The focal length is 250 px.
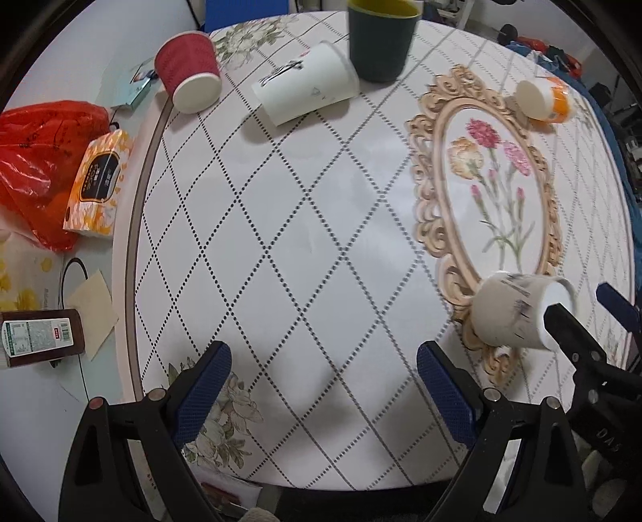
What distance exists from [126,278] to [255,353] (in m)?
0.190

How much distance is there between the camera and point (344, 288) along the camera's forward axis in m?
0.214

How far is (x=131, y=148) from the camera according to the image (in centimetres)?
22.3

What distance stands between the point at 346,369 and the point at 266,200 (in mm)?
174

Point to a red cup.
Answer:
(188, 76)

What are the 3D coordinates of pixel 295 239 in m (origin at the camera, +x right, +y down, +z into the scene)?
(-0.025, -0.030, 0.220)

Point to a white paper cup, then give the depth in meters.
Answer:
[304, 88], 0.178 meters

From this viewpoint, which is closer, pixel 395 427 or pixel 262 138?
pixel 395 427

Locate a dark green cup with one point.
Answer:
(381, 40)

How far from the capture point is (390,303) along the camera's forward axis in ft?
0.692

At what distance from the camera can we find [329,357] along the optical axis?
21.2 cm

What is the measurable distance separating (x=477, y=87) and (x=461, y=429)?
38.5 centimetres

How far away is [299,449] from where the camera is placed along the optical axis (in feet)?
0.677

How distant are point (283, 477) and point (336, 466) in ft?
0.208

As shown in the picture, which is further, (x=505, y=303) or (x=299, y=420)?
(x=299, y=420)

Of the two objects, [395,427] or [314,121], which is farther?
[314,121]

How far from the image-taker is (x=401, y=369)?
0.206m

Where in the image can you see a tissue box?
(98, 184)

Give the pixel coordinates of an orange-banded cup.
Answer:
[544,98]

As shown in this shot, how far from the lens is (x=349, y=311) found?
0.699 ft

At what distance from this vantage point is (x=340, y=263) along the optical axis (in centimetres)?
21.6

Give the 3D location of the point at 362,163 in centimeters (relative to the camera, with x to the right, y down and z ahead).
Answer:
(3.8, -10.5, 22.0)
